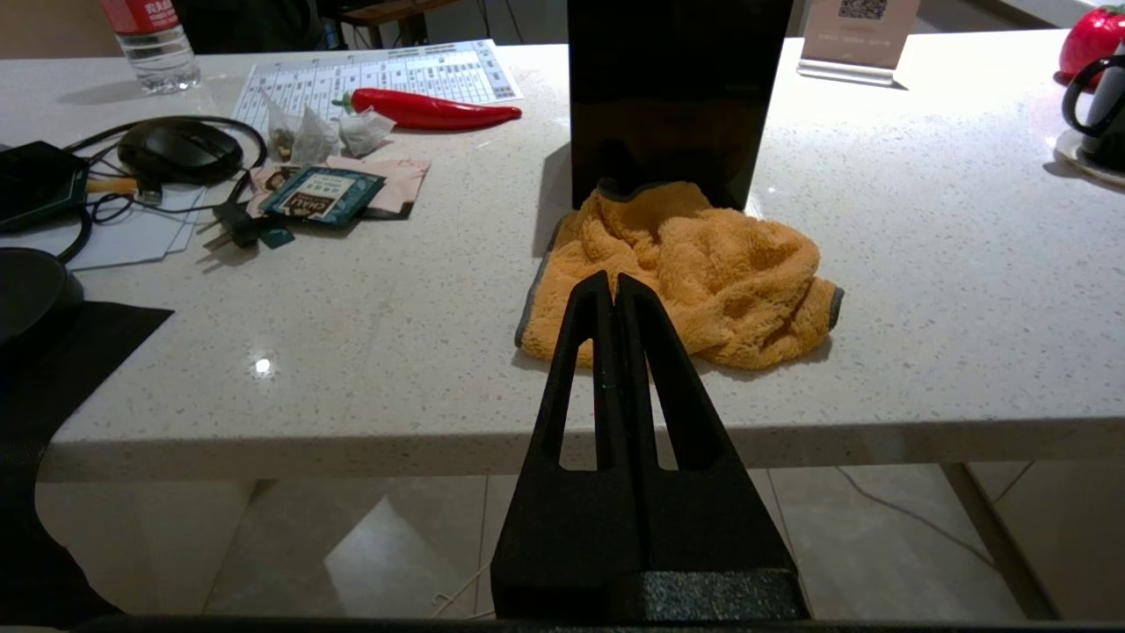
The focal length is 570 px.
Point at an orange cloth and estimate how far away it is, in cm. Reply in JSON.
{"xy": [694, 281], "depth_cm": 35.2}
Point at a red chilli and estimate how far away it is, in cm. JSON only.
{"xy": [431, 109], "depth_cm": 55.1}
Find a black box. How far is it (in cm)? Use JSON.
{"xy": [677, 88], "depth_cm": 37.5}
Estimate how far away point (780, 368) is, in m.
0.324
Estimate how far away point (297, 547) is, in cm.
116.4
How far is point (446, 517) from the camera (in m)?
1.200
